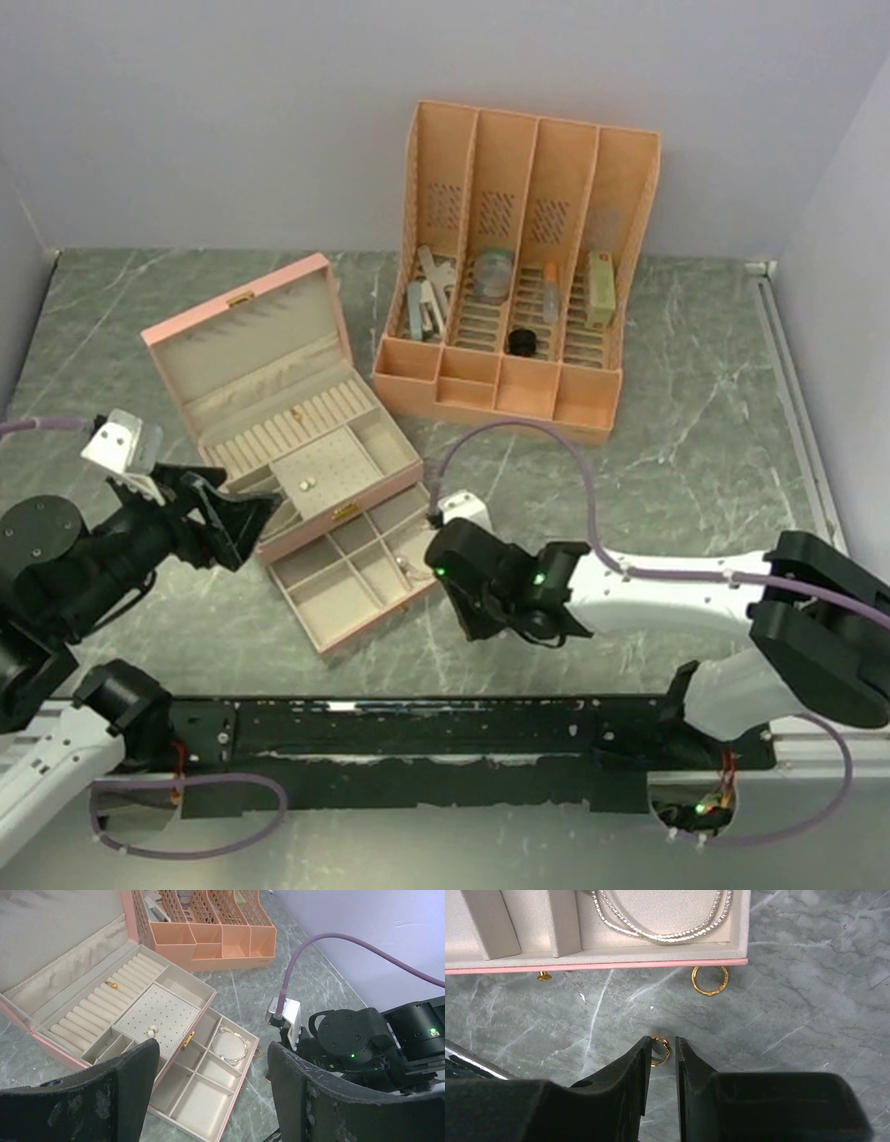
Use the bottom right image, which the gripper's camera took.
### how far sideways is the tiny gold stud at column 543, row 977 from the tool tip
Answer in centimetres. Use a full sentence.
I need to move sideways to line up with the tiny gold stud at column 543, row 977, and the move is 6.6 centimetres to the left.

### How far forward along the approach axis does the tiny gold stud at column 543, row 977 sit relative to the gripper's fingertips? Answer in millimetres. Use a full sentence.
Ignoring sideways offset, the tiny gold stud at column 543, row 977 is ahead of the fingertips along the gripper's pointing direction by 16 millimetres.

